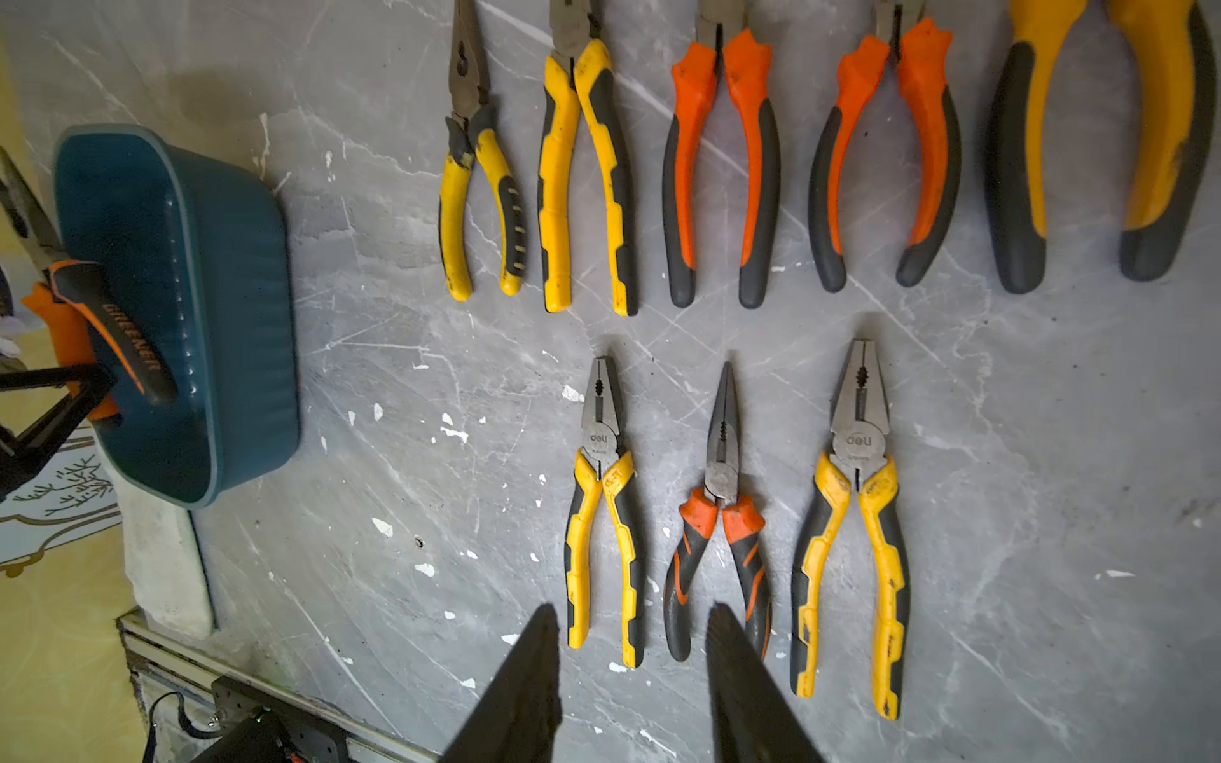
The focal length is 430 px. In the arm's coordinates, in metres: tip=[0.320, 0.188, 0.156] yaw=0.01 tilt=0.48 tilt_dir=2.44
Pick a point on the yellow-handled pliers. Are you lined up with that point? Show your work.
Yellow-handled pliers: pixel (472, 120)
Going straight down, the gripper lands at: (724, 447)
Gap right in the picture ≈ -0.146 m
Gap up in the picture ≈ 0.162 m
Picture right, in the arm's axes = (cos(yaw), sin(yaw)) = (cos(0.01), sin(0.01)) = (1.000, 0.010)
Picture up, in the arm's axes = (-sin(yaw), cos(yaw)) = (-0.010, 1.000)
Move = gap right × picture right + gap up × picture up = -0.146 × (1.000, 0.010) + 0.162 × (-0.010, 1.000) = (-0.148, 0.161) m
New position = tip + move = (0.320, 0.188) + (-0.148, 0.161) = (0.172, 0.349) m
Length of the move = √((-0.148)² + 0.161²) = 0.219 m
Lined up (within 0.02 m)? 0.219 ≥ 0.02, so no
